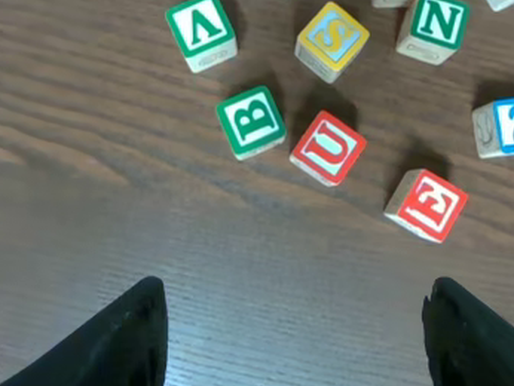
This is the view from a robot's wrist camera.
Please tell me the depth of the yellow-faced cube at (333, 37) as seen from the camera. No need to be exact.
I'd estimate 0.27 m.
How distant is the red-edged block at (329, 149) from the gripper fingertips? No need to be exact.
0.17 m away.
depth from camera for the red-lettered cube at (428, 201)
No need to be exact.
0.26 m, roughly.
To get the tool pointing straight at the yellow-faced cube at (333, 37), which way do I go and by how much? No need to be exact.
0.02 m to the right and 0.00 m up to line up with the yellow-faced cube at (333, 37).
To get my fingers lined up with the red-lettered cube at (428, 201), which way and how far do I move sideways? No need to be exact.
Around 0.07 m to the right.
